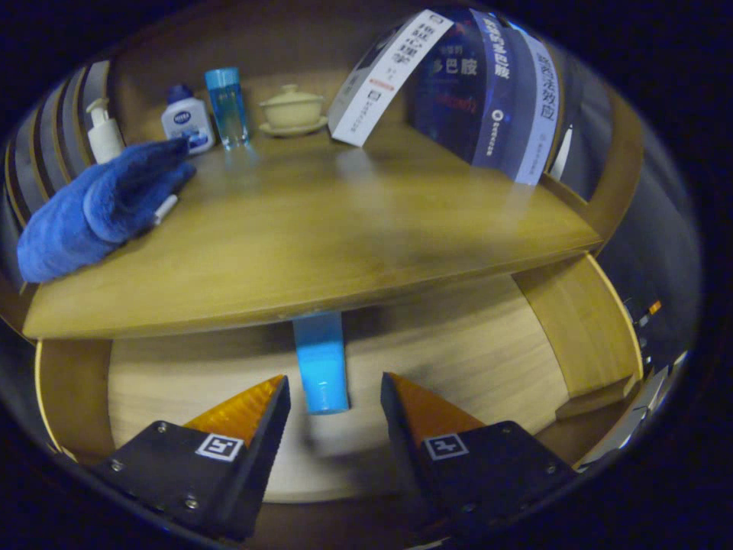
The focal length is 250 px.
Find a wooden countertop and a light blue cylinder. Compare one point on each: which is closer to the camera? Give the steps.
Wooden countertop: pixel (320, 229), depth ≈ 12.8 cm
Light blue cylinder: pixel (321, 363), depth ≈ 17.0 cm
Comparison: 12.8 < 17.0
Closer to the camera: wooden countertop
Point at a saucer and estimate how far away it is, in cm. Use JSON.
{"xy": [292, 131], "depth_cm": 23.7}
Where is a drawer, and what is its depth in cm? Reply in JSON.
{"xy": [473, 359], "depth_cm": 18.8}
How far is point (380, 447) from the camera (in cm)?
14.9
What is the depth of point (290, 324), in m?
0.22
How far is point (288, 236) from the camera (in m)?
0.13
